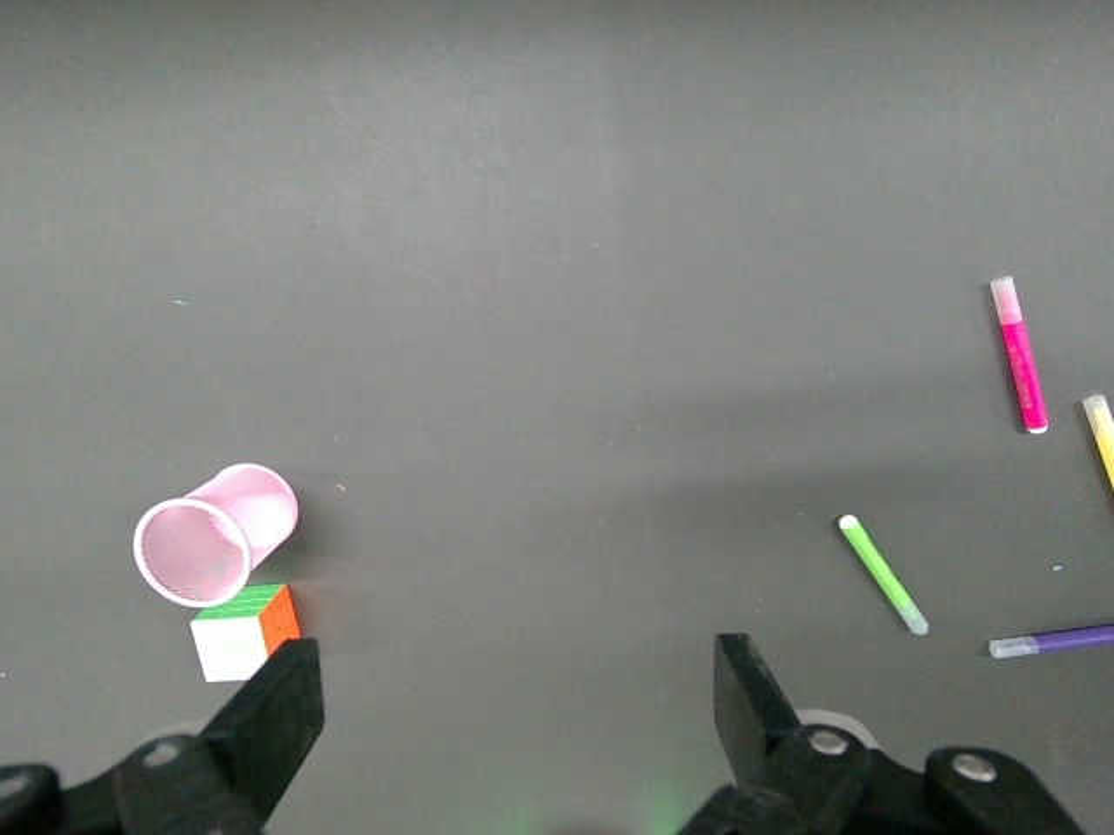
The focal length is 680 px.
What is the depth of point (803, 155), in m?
0.506
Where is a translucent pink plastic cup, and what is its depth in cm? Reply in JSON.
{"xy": [199, 543], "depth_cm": 54.2}
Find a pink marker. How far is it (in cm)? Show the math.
Location: (1015, 334)
Endpoints: (1002, 279), (1038, 431)
Size in pixels = √((1038 − 1002)² + (431 − 279)²) = 156 px
Actual size ≈ 12.9 cm
Depth = focal length × actual size / size in pixels = 680 × 12.9 / 156 = 56.2 cm
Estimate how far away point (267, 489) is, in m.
0.572
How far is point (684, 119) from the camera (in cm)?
50.3
